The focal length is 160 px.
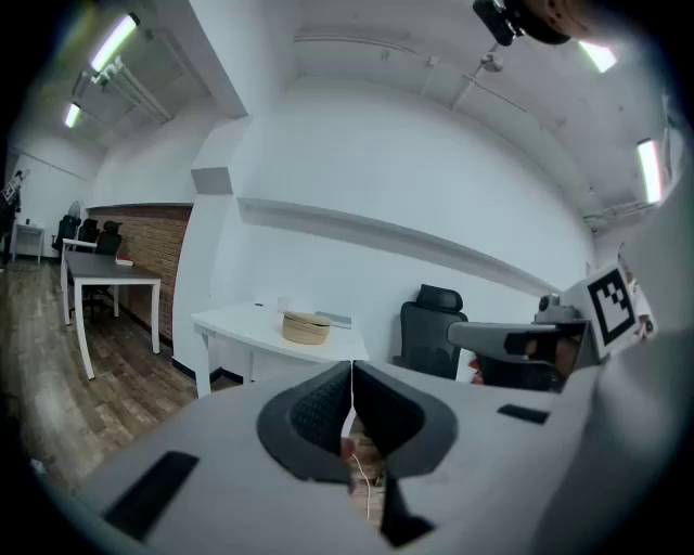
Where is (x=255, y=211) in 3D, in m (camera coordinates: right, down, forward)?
(-0.762, -0.526, 1.170)

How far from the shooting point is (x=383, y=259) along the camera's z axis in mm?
1194

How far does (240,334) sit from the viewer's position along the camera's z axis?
55.3 cm

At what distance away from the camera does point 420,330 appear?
1.02m

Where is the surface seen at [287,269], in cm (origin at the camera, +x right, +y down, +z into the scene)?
(-45.5, -5.4, 116.7)

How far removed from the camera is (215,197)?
983 mm

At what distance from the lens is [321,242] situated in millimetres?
1181

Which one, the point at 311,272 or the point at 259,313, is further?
the point at 311,272

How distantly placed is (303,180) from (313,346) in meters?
1.06

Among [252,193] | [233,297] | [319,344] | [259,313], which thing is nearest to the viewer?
[319,344]

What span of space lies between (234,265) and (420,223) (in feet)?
4.71

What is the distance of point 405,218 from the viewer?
1046 millimetres

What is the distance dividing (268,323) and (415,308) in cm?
91.6

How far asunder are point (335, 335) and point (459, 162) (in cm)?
167.7

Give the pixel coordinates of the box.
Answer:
(306, 326)

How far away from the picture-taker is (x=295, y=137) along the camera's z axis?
41.03 inches

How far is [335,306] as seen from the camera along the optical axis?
1.17 metres

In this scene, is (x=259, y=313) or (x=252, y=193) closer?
(x=259, y=313)
